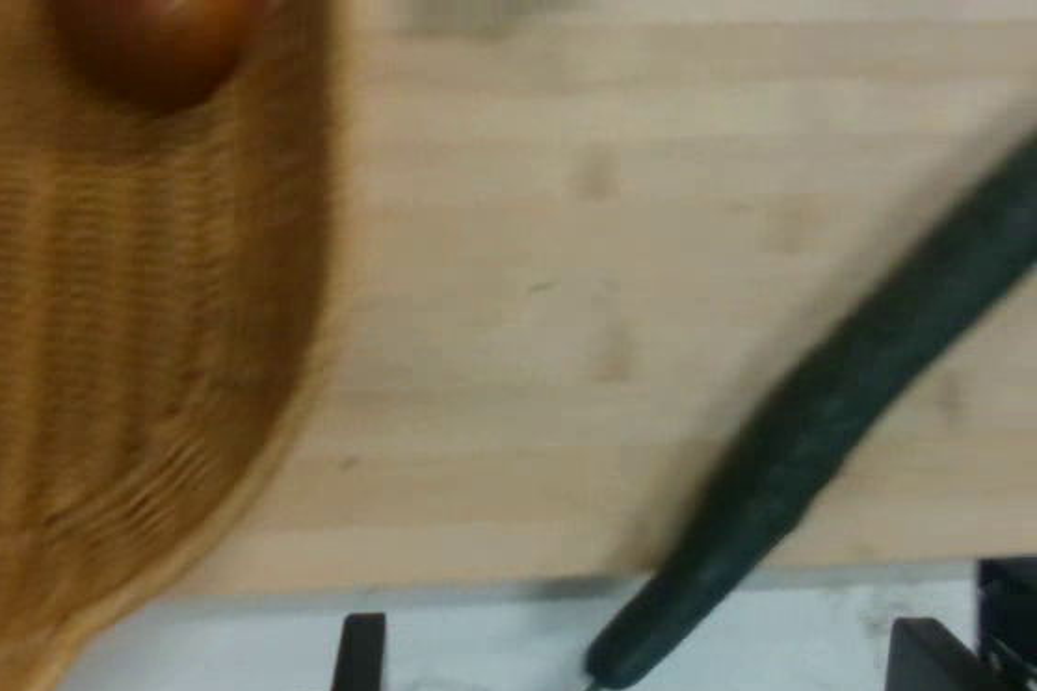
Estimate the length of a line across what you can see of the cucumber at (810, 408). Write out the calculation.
Actual size ~ 3.6 cm
Endpoints: (781, 382), (854, 449)
Size in the image = sqrt((854 - 781)**2 + (449 - 382)**2) = 99 px
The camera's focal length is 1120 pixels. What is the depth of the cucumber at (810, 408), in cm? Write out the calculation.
Distance = focal length * actual size / size in the image = 1120 * 3.6 / 99 = 40.7 cm
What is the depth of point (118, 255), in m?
0.395
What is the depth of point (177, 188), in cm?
39.5
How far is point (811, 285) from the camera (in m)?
0.428
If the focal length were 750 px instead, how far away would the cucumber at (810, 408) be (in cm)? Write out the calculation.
Distance = focal length * actual size / size in the image = 750 * 3.6 / 99 = 27.3 cm
